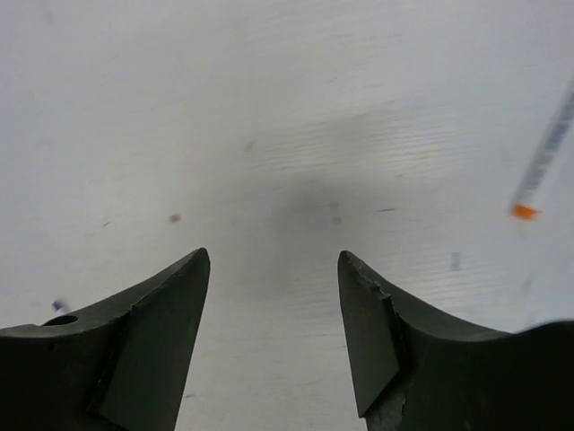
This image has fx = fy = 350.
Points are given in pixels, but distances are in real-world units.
How far is the spot at pixel (185, 78) away from the spot at pixel (217, 376)?
21.4 centimeters

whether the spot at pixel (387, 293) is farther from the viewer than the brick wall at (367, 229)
not in this picture

